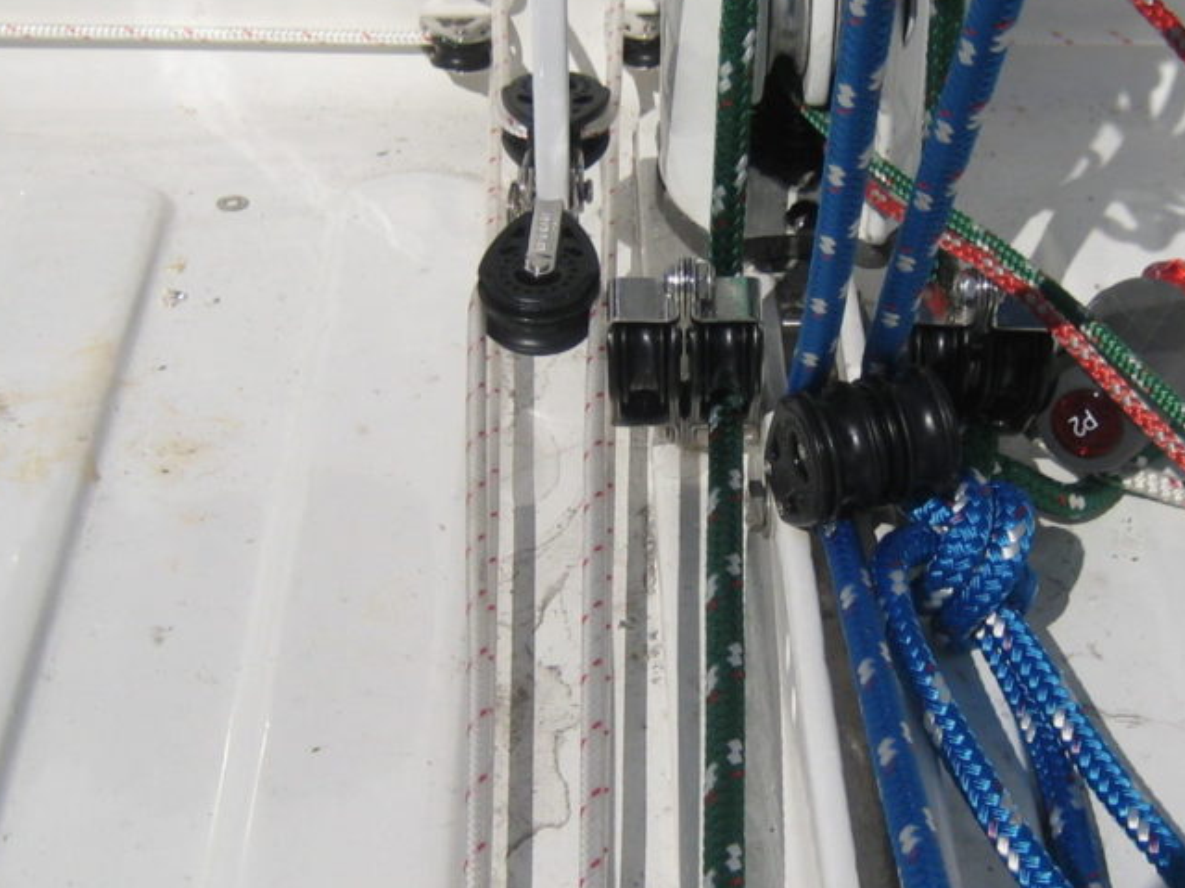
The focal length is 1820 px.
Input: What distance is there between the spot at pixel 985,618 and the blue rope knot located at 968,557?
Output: 20 mm.
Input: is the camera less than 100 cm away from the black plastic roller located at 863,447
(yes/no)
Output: Yes.
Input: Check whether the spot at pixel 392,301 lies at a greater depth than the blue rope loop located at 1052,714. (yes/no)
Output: Yes.
